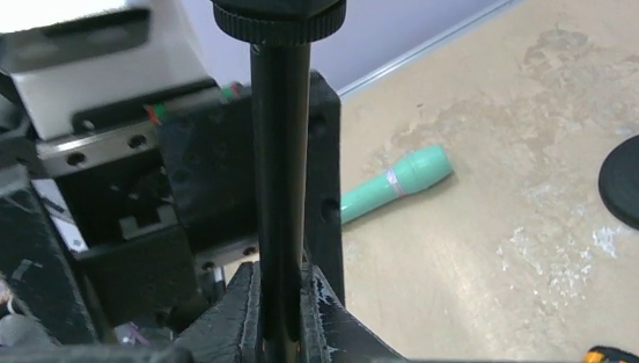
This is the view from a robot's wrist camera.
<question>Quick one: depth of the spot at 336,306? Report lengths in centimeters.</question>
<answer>About 10.4 centimeters</answer>
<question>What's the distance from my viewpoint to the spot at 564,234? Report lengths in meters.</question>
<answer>About 0.512 meters</answer>
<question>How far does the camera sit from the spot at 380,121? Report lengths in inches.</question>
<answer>About 27.4 inches</answer>
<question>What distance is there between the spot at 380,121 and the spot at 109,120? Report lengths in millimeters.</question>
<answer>About 559 millimeters</answer>
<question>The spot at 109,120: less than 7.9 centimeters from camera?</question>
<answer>Nope</answer>
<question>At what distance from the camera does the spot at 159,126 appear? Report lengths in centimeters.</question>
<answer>About 15.8 centimeters</answer>
